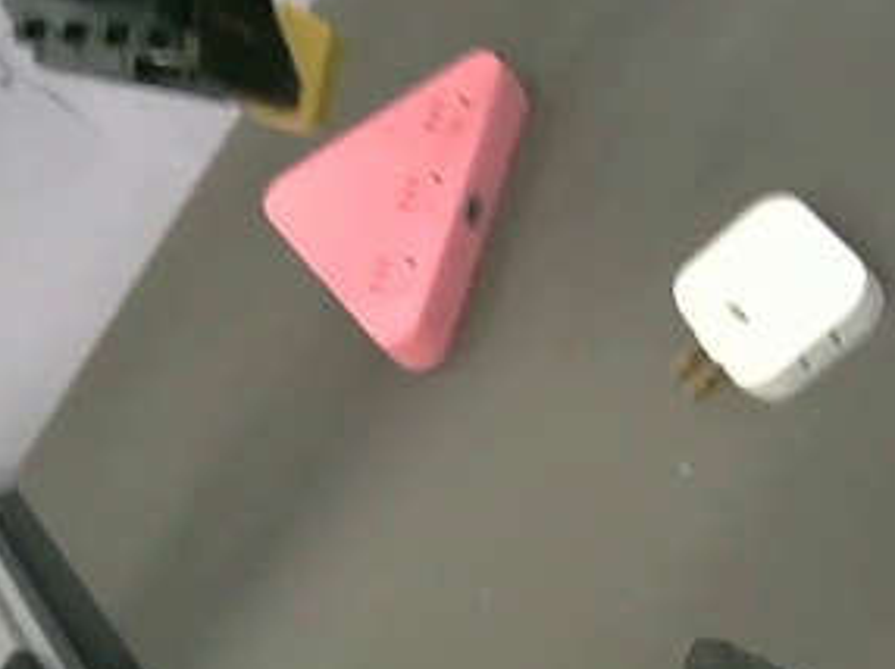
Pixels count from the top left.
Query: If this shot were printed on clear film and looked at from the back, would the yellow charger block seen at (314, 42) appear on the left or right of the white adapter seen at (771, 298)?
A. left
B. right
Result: B
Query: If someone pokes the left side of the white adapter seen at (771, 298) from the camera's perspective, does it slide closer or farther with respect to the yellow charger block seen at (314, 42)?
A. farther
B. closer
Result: A
